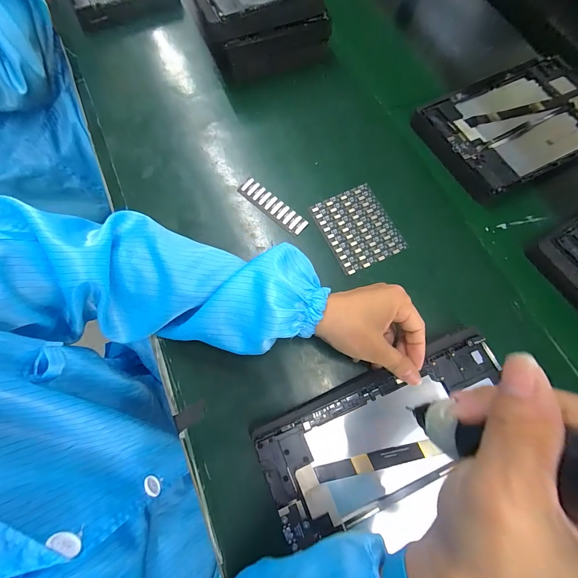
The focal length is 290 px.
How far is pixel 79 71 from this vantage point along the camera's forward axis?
419 mm

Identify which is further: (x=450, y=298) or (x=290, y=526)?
(x=450, y=298)

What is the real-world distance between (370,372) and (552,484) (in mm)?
184

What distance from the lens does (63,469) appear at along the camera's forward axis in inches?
8.61

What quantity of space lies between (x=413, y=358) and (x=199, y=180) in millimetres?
323

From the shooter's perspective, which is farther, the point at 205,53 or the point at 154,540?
the point at 205,53

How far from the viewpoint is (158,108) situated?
1.353 ft

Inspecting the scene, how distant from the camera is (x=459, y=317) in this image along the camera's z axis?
1.036ft

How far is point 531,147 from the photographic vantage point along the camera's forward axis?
368 millimetres

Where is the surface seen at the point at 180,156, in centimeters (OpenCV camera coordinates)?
(-14.4, -17.6, 38.4)

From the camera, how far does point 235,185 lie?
0.366 meters

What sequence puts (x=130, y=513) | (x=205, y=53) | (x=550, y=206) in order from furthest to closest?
(x=205, y=53), (x=550, y=206), (x=130, y=513)

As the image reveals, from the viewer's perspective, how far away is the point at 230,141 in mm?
391

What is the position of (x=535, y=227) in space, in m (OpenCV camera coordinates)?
(0.304, -0.076, 0.358)

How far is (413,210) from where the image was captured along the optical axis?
14.14 inches

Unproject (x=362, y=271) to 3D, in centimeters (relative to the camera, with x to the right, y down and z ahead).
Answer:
(8.4, -2.0, 33.2)

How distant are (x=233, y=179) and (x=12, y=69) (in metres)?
0.354

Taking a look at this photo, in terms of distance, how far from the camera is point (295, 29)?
1.252 ft

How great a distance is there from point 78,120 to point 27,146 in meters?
0.095

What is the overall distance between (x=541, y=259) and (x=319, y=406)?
0.988ft

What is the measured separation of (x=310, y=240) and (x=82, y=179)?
19.86 inches

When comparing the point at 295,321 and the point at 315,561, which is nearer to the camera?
the point at 315,561

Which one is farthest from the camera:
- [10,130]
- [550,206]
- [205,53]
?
[10,130]
